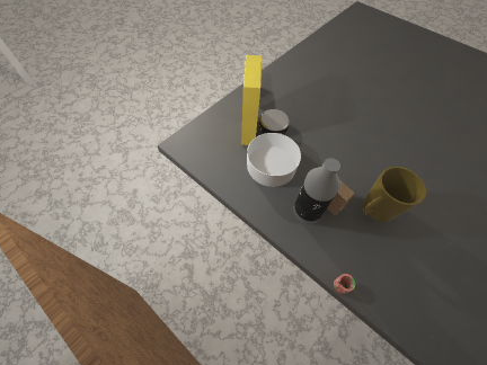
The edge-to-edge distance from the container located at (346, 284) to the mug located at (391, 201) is 0.14m.
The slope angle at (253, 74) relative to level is 0 degrees.
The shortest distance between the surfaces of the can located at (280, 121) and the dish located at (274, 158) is 0.03m.
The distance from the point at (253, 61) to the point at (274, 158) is 0.25m.
